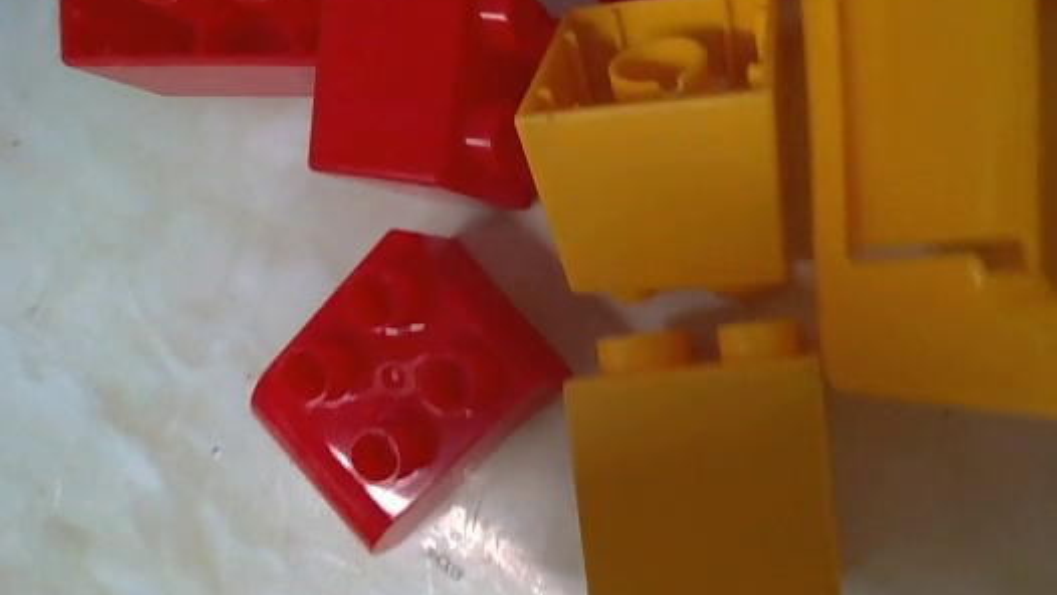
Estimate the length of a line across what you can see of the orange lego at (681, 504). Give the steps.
Real size ≈ 3.2 cm
Edge pixels: (579, 514), (833, 491)
Size in pixels = √((833 - 579)² + (514 - 491)²) = 255 px
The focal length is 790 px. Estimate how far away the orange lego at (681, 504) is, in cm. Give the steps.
Depth = focal length · real size / size in pixels = 790 · 3.2 / 255 = 9.9 cm
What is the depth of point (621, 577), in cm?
10.0
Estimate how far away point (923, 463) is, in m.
0.121
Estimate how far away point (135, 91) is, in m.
0.144
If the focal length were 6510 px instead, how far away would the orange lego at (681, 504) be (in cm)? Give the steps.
Depth = focal length · real size / size in pixels = 6510 · 3.2 / 255 = 81.7 cm
